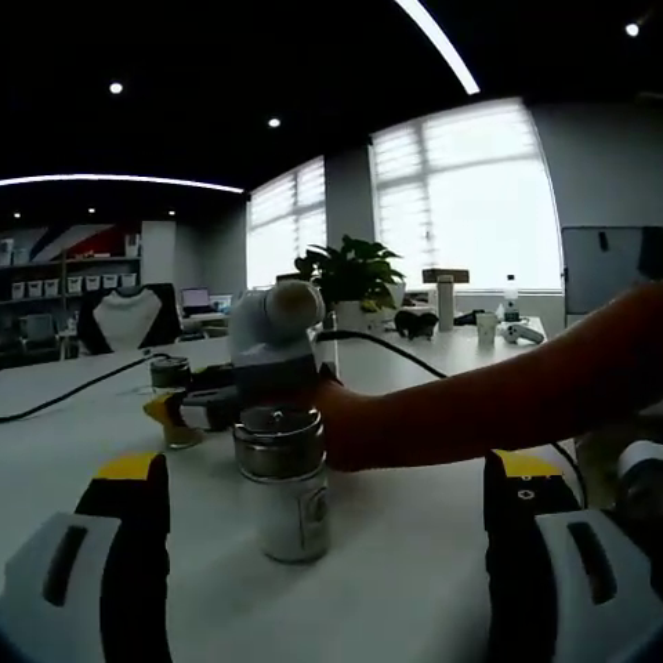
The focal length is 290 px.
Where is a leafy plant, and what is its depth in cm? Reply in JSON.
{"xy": [354, 272], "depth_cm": 98.8}
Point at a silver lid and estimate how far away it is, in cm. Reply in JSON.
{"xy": [281, 442], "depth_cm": 11.5}
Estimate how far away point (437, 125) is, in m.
2.112
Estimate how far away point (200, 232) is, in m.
5.005
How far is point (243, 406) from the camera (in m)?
0.206
